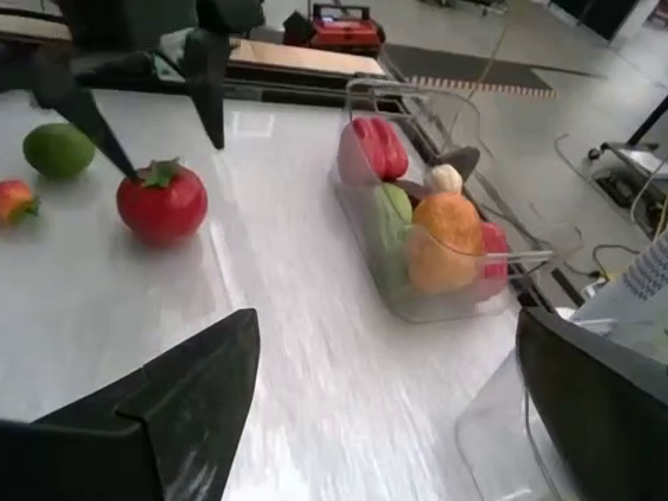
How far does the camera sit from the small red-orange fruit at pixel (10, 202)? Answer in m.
0.356 metres

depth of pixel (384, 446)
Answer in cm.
33.3 centimetres

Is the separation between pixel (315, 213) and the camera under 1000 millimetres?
yes

